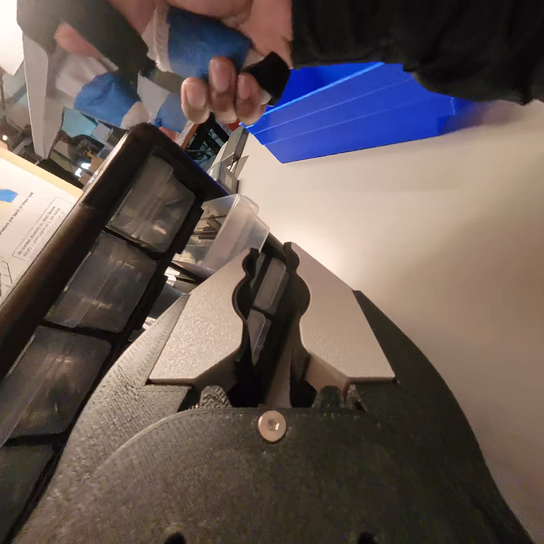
Which is further into the scene, the blue bin at pixel (353, 118) or the pale table at pixel (412, 235)?
(a) the blue bin (b) the pale table
Answer: (a) the blue bin
I want to know how far the point at (236, 183) is from the camera.
(a) 51.6 centimeters (b) 267.9 centimeters (c) 154.8 centimeters (d) 89.4 centimeters
Answer: (a) 51.6 centimeters
Quick one: depth of the point at (131, 113)?
(a) 14.2 centimeters (b) 22.4 centimeters (c) 35.4 centimeters (d) 55.9 centimeters
Answer: (a) 14.2 centimeters
